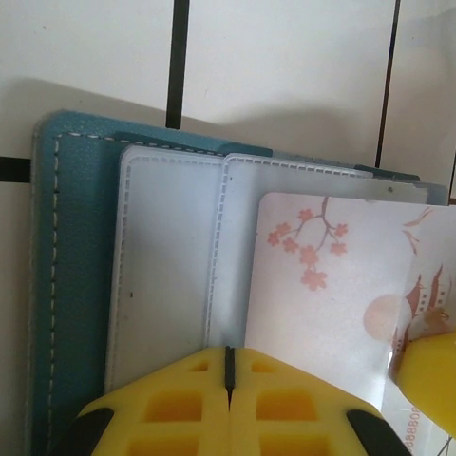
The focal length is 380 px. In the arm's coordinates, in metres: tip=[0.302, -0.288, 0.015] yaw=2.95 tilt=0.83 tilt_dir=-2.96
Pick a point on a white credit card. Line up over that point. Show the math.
White credit card: pixel (349, 285)
Spot straight below the gripper: (209, 356)
Offset right in the picture ~ 0.021 m
Offset up in the picture ~ 0.020 m
Picture right, in the arm's axes = (cos(yaw), sin(yaw)) = (cos(2.95), sin(2.95)) = (-0.982, 0.190)
Picture up, in the arm's axes = (-sin(yaw), cos(yaw)) = (-0.190, -0.982)
Move = offset right * picture right + offset up * picture up = 0.021 * (-0.982, 0.190) + 0.020 * (-0.190, -0.982) = (-0.024, -0.016) m
New position = tip + move = (0.302, -0.288) + (-0.024, -0.016) = (0.278, -0.304) m
Distance to move = sqrt((-0.024)**2 + (-0.016)**2) = 0.029 m
Lined up to begin with (within 0.02 m)? 0.029 >= 0.02, so no
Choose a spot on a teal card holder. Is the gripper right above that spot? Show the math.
Teal card holder: pixel (73, 285)
Spot straight below the gripper: (209, 356)
Offset right in the picture ~ -0.035 m
Offset up in the picture ~ 0.030 m
Picture right, in the arm's axes = (cos(yaw), sin(yaw)) = (cos(2.95), sin(2.95)) = (-0.982, 0.190)
Picture up, in the arm's axes = (-sin(yaw), cos(yaw)) = (-0.190, -0.982)
Move = offset right * picture right + offset up * picture up = -0.035 * (-0.982, 0.190) + 0.030 * (-0.190, -0.982) = (0.029, -0.036) m
New position = tip + move = (0.302, -0.288) + (0.029, -0.036) = (0.331, -0.324) m
Distance to move = sqrt(0.029**2 + (-0.036)**2) = 0.046 m
Lined up (within 0.02 m)? 0.046 >= 0.02, so no
